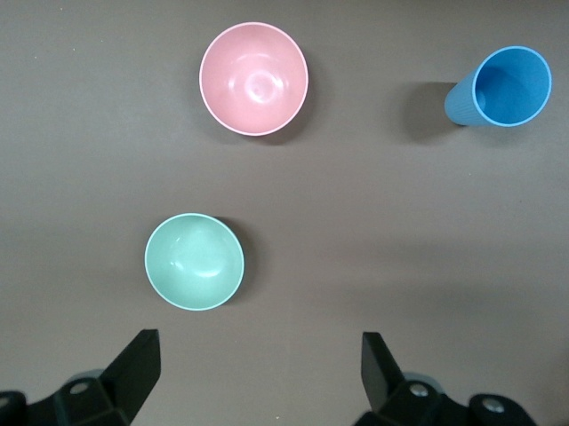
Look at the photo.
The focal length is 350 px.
How far must you still advance to be level with the green bowl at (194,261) (mm)?
About 341 millimetres, forward only.

how much left or right till im lined up with the green bowl
(Unit: mm)
It comes to 122 millimetres left.

